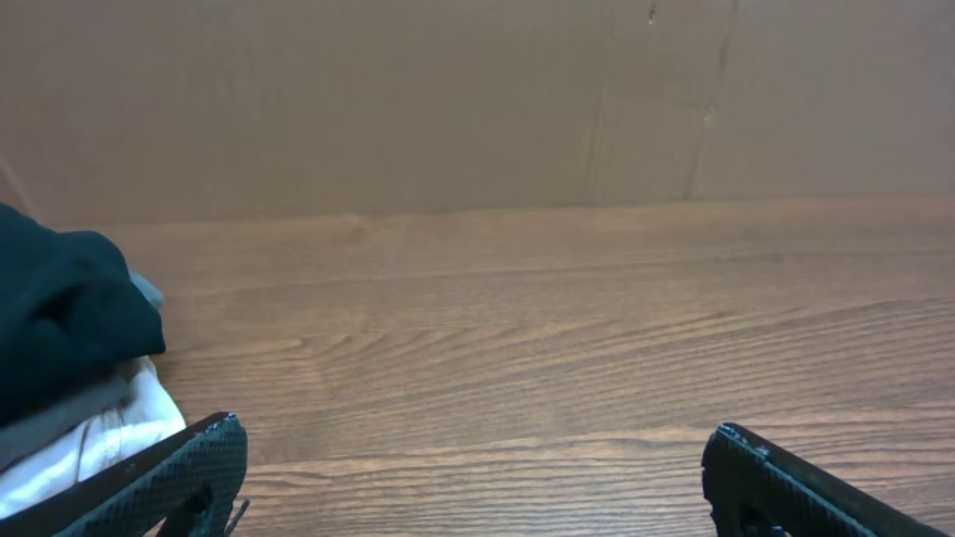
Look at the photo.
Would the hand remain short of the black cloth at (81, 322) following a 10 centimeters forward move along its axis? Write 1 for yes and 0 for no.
1
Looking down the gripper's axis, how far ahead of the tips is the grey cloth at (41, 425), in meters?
0.110 meters
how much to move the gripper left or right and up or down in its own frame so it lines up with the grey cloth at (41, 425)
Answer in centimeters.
Left by 21.8 centimeters; down by 10.4 centimeters
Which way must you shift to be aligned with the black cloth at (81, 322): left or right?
Left
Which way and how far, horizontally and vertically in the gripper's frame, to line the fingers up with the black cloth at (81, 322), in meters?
Left by 0.196 meters; down by 0.056 meters
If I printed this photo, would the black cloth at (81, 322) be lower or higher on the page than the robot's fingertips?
Higher
